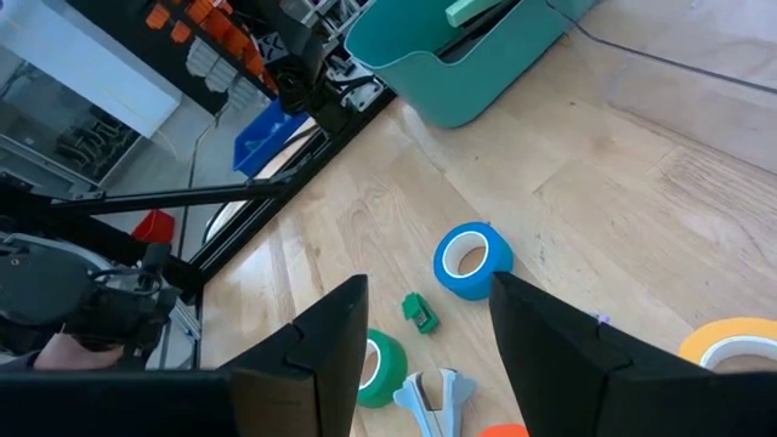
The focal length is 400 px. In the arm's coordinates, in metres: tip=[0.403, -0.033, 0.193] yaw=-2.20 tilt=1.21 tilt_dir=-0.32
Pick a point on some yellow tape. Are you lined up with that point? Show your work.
Yellow tape: at (743, 335)
Where the gripper would land, going straight down: (624, 435)
Offset right in the picture ≈ 0.073 m
Offset up in the picture ≈ 0.030 m
Picture right, in the arm's axes = (cos(yaw), sin(yaw)) = (cos(-2.20), sin(-2.20)) = (-0.589, -0.808)
Picture up, in the arm's axes = (-sin(yaw), cos(yaw)) = (0.808, -0.589)
Move = offset right * picture right + offset up * picture up = 0.073 * (-0.589, -0.808) + 0.030 * (0.808, -0.589) = (-0.019, -0.077) m
Goal = tip + move = (0.403, -0.033) + (-0.019, -0.077) = (0.384, -0.110) m
Distance to move = sqrt((-0.019)^2 + (-0.077)^2) = 0.079 m
Lined up (within 0.02 m)? 0.079 >= 0.02, so no
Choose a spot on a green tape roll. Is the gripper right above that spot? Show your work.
Green tape roll: at (384, 372)
Where the gripper would land, going straight down: (624, 435)
Offset right in the picture ≈ -0.151 m
Offset up in the picture ≈ 0.065 m
Picture right, in the arm's axes = (cos(yaw), sin(yaw)) = (cos(-2.20), sin(-2.20)) = (-0.589, -0.808)
Picture up, in the arm's axes = (-sin(yaw), cos(yaw)) = (0.808, -0.589)
Move = offset right * picture right + offset up * picture up = -0.151 * (-0.589, -0.808) + 0.065 * (0.808, -0.589) = (0.141, 0.084) m
Goal = tip + move = (0.403, -0.033) + (0.141, 0.084) = (0.544, 0.051) m
Distance to move = sqrt(0.141^2 + 0.084^2) = 0.164 m
Lined up (within 0.02 m)? 0.164 >= 0.02, so no
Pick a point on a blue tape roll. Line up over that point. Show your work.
Blue tape roll: at (474, 236)
Where the gripper would land, going straight down: (624, 435)
Offset right in the picture ≈ -0.055 m
Offset up in the picture ≈ 0.158 m
Picture right, in the arm's axes = (cos(yaw), sin(yaw)) = (cos(-2.20), sin(-2.20)) = (-0.589, -0.808)
Picture up, in the arm's axes = (-sin(yaw), cos(yaw)) = (0.808, -0.589)
Move = offset right * picture right + offset up * picture up = -0.055 * (-0.589, -0.808) + 0.158 * (0.808, -0.589) = (0.160, -0.049) m
Goal = tip + move = (0.403, -0.033) + (0.160, -0.049) = (0.563, -0.082) m
Distance to move = sqrt(0.160^2 + (-0.049)^2) = 0.167 m
Lined up before the move (within 0.02 m)? 0.167 >= 0.02, so no
